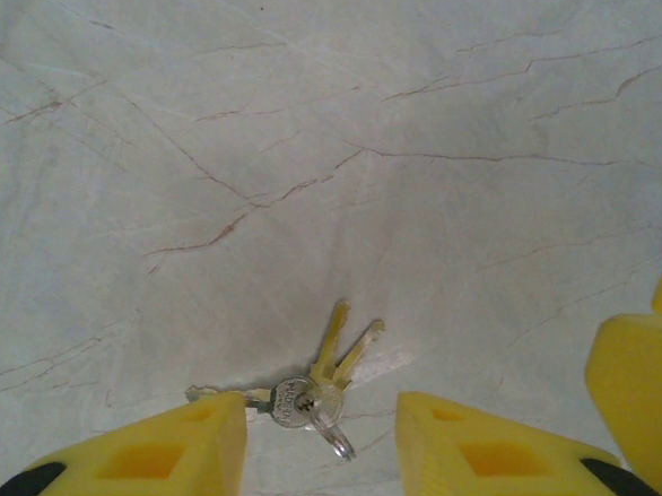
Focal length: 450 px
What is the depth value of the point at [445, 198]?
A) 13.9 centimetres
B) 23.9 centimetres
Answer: A) 13.9 centimetres
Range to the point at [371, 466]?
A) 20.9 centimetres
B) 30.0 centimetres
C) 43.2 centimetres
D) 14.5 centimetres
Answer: D) 14.5 centimetres
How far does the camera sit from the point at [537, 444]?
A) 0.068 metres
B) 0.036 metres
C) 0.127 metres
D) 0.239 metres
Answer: A) 0.068 metres
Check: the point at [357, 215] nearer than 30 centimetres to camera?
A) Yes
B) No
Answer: A) Yes
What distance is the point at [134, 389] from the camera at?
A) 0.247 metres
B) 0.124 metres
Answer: B) 0.124 metres
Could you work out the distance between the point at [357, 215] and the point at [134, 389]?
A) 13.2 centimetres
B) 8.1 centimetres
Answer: B) 8.1 centimetres
